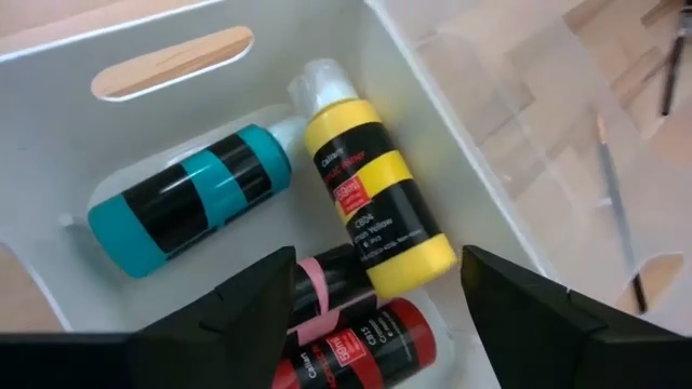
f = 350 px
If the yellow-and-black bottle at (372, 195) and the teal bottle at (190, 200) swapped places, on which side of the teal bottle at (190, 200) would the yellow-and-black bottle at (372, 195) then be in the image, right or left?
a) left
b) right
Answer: a
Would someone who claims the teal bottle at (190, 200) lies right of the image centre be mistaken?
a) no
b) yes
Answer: b
